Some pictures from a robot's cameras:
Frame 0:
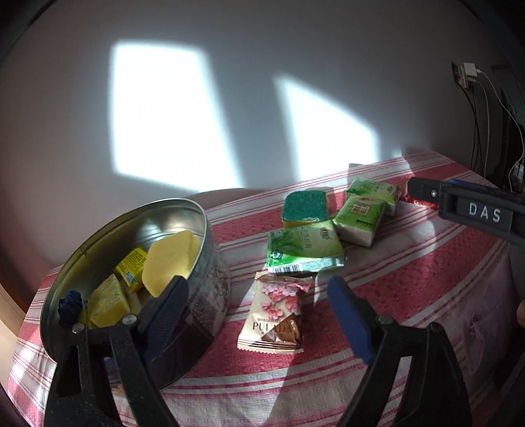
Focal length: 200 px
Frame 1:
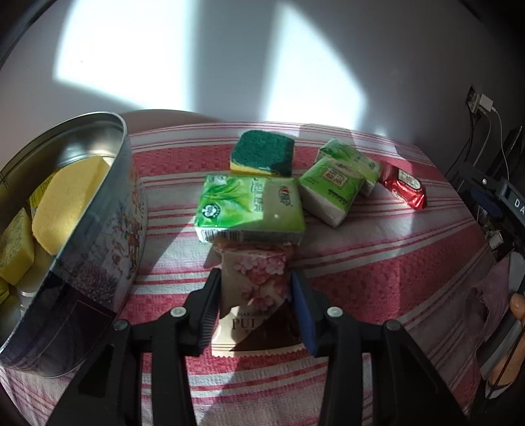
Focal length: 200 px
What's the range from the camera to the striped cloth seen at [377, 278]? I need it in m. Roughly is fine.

0.14 m.

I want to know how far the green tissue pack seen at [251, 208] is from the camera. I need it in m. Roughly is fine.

0.13 m.

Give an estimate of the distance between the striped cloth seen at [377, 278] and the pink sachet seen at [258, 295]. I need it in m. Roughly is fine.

0.11 m.

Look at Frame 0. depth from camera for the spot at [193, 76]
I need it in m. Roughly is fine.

0.24 m.

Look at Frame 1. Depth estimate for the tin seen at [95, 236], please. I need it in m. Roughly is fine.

0.07 m.

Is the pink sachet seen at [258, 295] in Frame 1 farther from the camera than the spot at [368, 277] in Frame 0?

No.

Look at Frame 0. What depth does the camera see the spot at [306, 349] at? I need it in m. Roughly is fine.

0.13 m.

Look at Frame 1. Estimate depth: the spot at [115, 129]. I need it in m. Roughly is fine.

0.14 m.

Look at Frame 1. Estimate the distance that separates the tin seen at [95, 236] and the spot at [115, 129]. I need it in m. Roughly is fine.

0.13 m.

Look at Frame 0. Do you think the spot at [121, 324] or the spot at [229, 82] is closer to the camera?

The spot at [121, 324].

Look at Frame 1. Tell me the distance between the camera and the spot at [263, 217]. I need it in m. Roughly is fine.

0.13 m.

